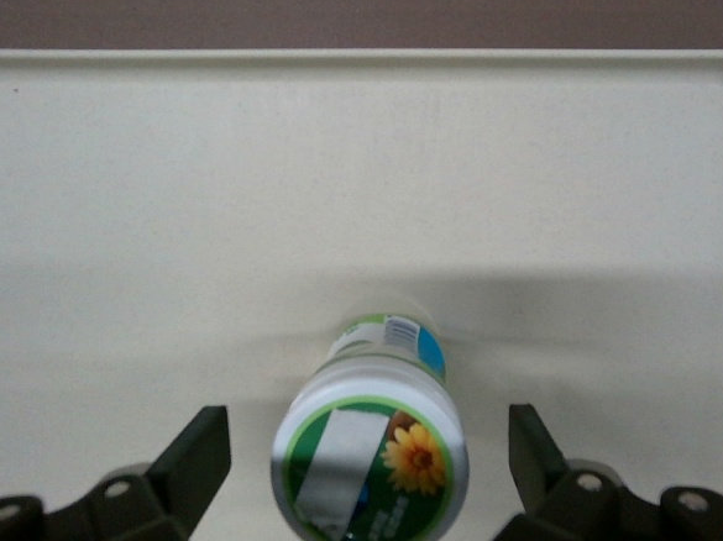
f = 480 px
Prompt: right shift needed to reach the cream tray located at (x=593, y=195)? (Y/N)
Response: Y

Prompt: What is the separation between the fingertips and the green gum located at (x=371, y=448), in centimetres?
Response: 3.0 centimetres

Prompt: I'd like the distance from the camera to the cream tray located at (x=593, y=195). Measure in centimetres.
Response: 20.2 centimetres

